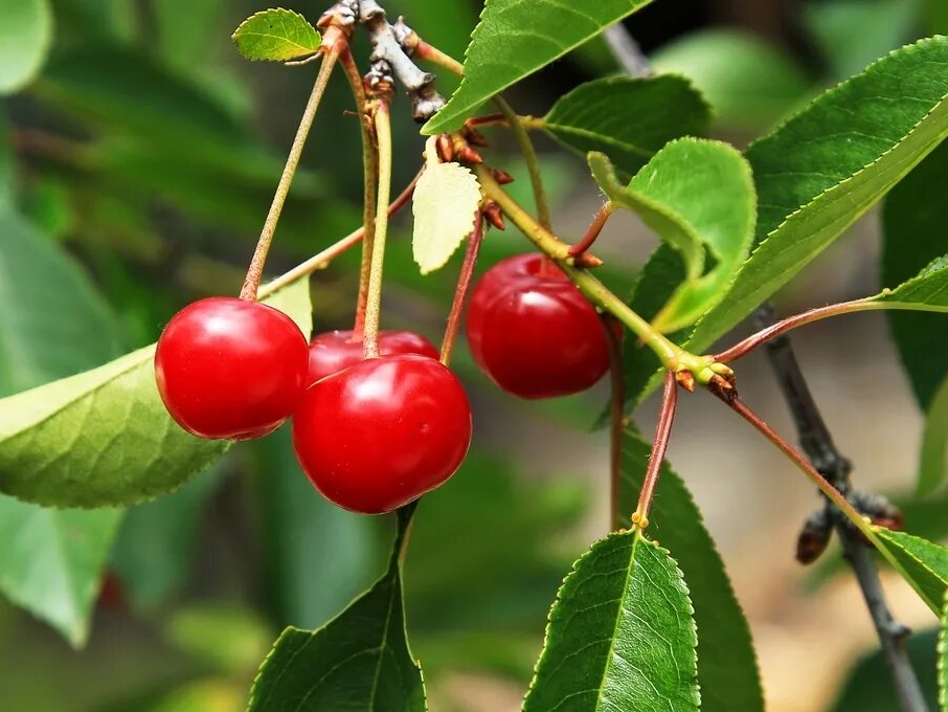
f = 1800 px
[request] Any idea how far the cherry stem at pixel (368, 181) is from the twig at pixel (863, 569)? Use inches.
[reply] ~3.3 in.
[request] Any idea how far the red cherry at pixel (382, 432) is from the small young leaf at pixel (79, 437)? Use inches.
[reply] ~1.6 in.
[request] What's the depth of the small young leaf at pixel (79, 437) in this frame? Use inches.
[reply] ~8.2 in.
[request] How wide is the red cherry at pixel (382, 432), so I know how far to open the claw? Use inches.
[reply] ~0.7 in.
